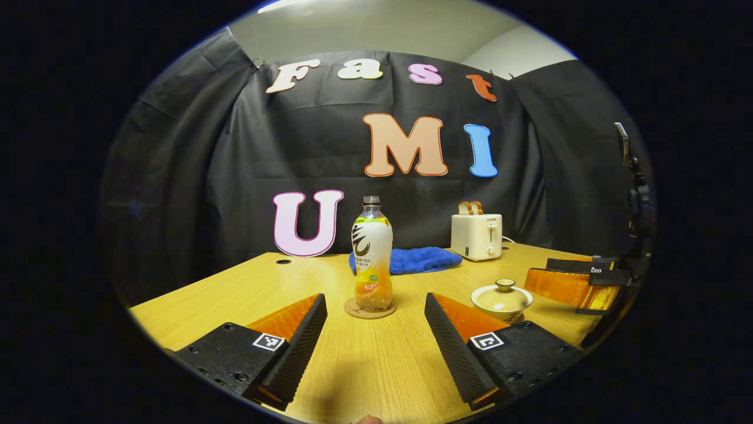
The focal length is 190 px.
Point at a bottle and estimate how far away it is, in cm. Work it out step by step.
Location: (369, 234)
Edges: (353, 253), (390, 253)
Apparent span = 390 - 353 = 37 px
True span ~ 5.4 cm
Depth = focal length * true span / apparent span = 190 * 5.4 / 37 = 27.7 cm
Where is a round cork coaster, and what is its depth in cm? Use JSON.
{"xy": [354, 310], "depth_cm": 27.3}
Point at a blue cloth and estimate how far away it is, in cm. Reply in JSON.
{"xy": [427, 259], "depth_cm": 49.0}
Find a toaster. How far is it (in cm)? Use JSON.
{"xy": [477, 228], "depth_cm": 49.8}
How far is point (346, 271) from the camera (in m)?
0.511
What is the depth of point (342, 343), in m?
0.184
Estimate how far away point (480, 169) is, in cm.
72.1
